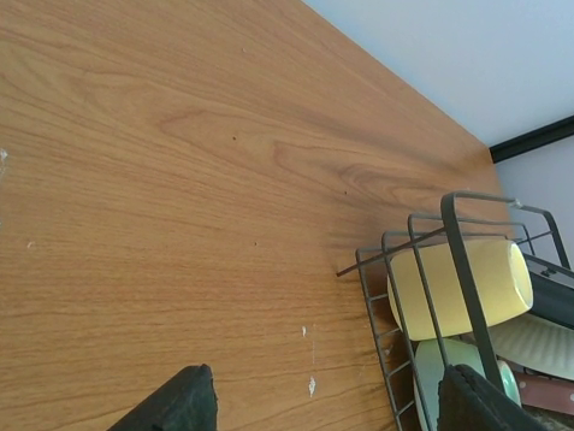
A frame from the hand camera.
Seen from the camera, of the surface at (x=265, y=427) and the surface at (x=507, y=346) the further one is the surface at (x=507, y=346).
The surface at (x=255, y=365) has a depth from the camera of 29.8 centimeters.
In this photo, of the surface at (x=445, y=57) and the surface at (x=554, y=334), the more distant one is the surface at (x=445, y=57).
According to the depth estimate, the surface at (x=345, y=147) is 47.6 centimeters from the camera.
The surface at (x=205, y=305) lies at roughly 28.3 centimeters from the camera.
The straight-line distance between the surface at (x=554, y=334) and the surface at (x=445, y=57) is 39.2 centimeters.
